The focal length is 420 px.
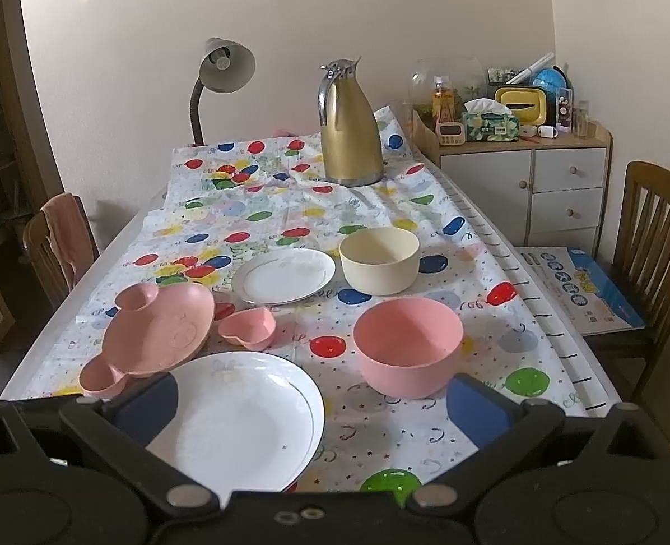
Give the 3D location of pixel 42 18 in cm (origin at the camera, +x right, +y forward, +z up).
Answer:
(-101.5, 99.2, 90.6)

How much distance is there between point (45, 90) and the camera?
1.127 metres

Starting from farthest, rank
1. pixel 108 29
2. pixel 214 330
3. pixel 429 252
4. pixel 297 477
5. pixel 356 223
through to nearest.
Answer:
pixel 108 29, pixel 356 223, pixel 429 252, pixel 214 330, pixel 297 477

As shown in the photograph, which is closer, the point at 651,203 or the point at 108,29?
the point at 651,203

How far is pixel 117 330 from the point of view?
51.7cm

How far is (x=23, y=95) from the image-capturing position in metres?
2.053

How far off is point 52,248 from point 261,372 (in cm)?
113.6

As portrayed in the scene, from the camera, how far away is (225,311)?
574 millimetres

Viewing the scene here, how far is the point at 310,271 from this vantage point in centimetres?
63.8

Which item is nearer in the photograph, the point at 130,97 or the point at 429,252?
the point at 429,252

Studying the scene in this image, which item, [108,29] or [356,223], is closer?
[356,223]

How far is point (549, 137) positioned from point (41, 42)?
173.2 cm

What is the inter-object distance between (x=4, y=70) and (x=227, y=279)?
9.194 ft

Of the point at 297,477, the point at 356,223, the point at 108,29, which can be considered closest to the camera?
the point at 297,477

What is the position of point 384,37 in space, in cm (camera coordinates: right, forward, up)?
(16.5, 117.7, 74.9)

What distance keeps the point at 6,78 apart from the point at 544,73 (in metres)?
3.118

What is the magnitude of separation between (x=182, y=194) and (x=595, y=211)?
1.264m

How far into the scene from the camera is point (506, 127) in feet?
3.490

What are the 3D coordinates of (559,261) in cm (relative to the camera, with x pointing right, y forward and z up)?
(66.5, 110.5, 3.6)

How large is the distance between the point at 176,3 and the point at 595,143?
1.388 m

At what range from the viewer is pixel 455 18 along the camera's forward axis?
3.788ft

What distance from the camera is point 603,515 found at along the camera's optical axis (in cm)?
4.5

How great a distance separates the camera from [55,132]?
121.2 centimetres
